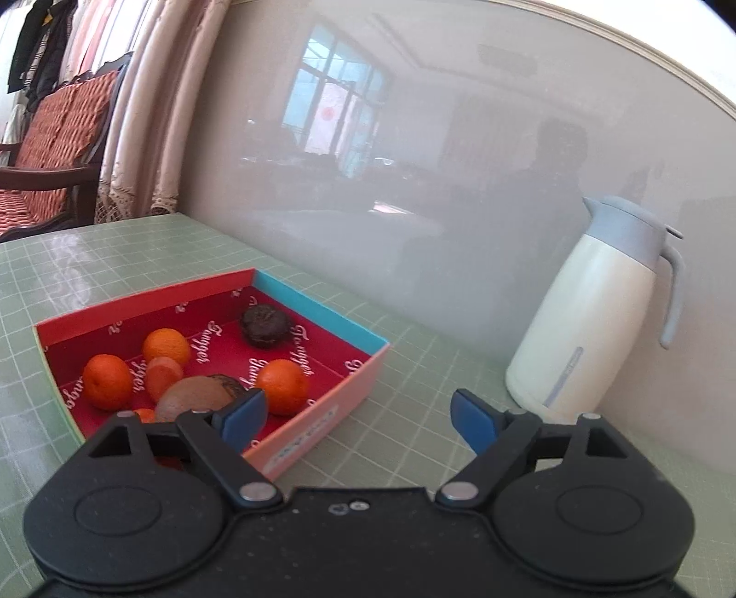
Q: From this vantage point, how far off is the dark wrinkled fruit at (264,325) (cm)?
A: roughly 31.1 cm
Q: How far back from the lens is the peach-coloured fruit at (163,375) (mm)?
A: roughly 207 mm
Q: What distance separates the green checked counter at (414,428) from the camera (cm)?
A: roughly 28.3 cm
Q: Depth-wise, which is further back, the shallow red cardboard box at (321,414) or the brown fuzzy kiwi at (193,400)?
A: the shallow red cardboard box
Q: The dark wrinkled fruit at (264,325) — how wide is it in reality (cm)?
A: roughly 4.8 cm
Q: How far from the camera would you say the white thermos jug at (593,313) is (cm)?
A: roughly 28.9 cm
